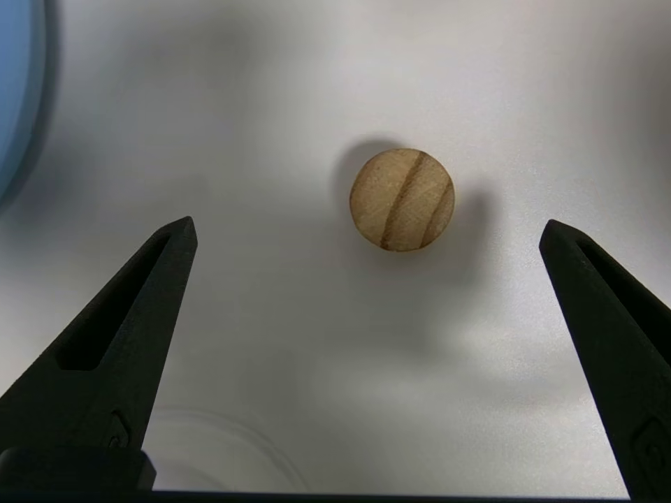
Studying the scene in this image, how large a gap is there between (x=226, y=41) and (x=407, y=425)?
0.514 feet

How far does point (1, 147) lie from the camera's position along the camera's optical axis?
0.160 metres

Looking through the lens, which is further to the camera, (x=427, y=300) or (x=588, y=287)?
(x=427, y=300)

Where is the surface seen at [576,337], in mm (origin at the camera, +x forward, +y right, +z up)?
(99, 52, -19)

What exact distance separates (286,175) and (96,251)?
0.268 feet

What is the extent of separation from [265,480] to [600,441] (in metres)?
0.120

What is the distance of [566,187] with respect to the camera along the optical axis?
157 mm

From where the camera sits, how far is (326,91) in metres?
0.164

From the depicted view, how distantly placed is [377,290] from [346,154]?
0.051m

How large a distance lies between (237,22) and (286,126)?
43 mm

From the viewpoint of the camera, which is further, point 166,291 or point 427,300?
point 427,300

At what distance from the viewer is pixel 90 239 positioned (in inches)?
6.94

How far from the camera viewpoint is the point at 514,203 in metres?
0.159

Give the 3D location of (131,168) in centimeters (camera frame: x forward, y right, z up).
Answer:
(17.3, -7.9, 3.2)

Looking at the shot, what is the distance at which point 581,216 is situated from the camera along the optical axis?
15.7cm

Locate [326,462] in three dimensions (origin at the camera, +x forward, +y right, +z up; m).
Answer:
(0.171, -0.003, -0.080)

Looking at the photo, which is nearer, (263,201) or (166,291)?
(166,291)

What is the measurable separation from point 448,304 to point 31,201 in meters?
0.167

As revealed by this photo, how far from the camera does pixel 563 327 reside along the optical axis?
15.9cm

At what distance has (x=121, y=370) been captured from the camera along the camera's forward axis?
7.5 centimetres

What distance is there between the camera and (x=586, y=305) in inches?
3.73
